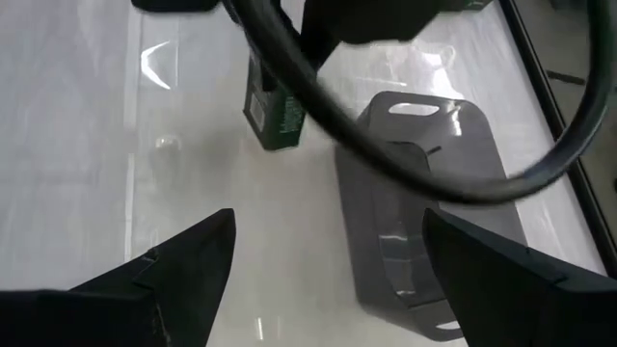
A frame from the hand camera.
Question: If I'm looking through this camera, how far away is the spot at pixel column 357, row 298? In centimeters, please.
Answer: 28.7 centimeters

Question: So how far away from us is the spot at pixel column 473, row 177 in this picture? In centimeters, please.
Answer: 31.3 centimeters

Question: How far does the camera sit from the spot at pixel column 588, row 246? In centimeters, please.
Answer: 43.8 centimeters

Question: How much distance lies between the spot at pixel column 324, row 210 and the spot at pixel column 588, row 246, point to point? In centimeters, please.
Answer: 41.1 centimeters

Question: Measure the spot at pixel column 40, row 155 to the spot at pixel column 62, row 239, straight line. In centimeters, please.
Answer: 6.6 centimeters

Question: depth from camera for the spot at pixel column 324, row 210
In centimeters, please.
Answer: 30.3 centimeters

